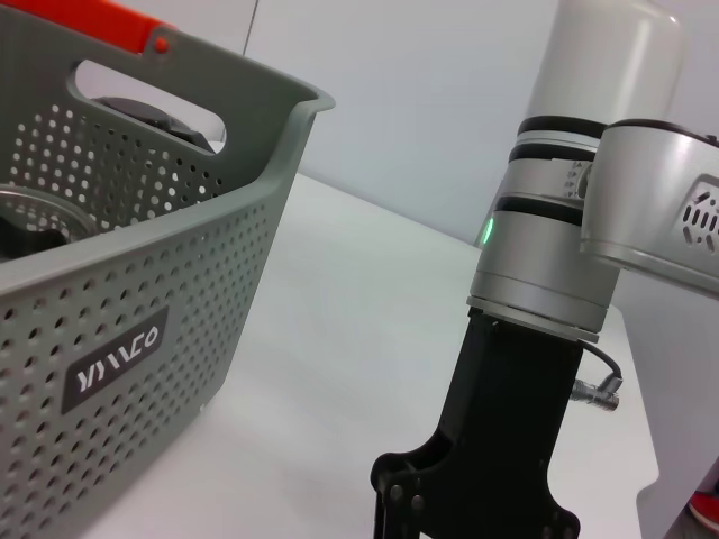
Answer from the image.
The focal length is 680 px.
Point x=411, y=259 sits 0.747m from the camera.
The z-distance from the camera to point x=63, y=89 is 0.430m.
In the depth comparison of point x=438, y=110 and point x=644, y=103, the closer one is point x=644, y=103.
